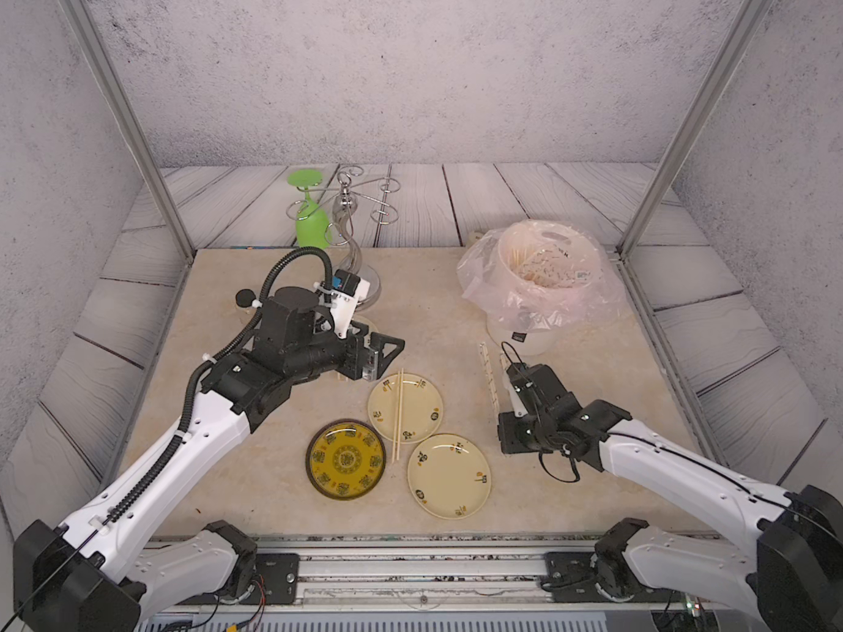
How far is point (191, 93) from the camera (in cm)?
95.0
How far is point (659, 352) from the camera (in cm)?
105.4
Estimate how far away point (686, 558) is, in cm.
55.3
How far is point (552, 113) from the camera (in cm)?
98.7
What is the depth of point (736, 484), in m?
0.47
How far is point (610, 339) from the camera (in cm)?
105.9
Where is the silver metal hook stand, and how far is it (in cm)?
(349, 183), 91.0 cm
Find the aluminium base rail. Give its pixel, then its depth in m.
(336, 581), 0.757 m
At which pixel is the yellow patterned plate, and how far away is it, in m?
(347, 459), 0.874 m
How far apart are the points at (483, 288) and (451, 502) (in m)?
0.39
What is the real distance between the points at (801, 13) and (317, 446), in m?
1.10
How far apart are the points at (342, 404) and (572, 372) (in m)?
0.50
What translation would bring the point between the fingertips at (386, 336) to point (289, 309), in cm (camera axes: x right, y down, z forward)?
-11.7, -5.3, -18.5
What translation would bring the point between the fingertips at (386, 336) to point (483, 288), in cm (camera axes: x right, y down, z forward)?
18.7, -7.5, 15.6
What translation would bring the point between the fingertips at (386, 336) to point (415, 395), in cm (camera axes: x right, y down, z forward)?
6.0, 14.4, 21.2
